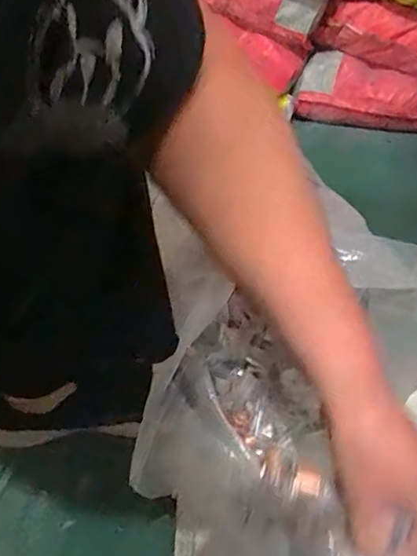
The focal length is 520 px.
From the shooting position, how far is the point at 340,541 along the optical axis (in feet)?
1.146

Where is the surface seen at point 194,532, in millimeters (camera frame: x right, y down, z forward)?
(-13, 275, 557)

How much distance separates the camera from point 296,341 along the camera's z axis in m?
0.309

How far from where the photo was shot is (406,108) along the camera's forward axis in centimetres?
111.6

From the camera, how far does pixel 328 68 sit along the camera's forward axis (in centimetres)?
110.3

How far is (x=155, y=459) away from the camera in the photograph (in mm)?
533

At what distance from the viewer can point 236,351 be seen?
2.119ft

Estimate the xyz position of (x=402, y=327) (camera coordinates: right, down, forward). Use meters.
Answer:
(0.202, 0.052, 0.528)

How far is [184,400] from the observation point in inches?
25.09

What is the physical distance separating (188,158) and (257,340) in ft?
1.310

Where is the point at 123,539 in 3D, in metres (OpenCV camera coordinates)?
(-0.091, 0.287, 0.569)

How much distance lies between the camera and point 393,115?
1.130m

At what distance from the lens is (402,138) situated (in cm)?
114.1

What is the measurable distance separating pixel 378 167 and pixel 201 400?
77.7cm
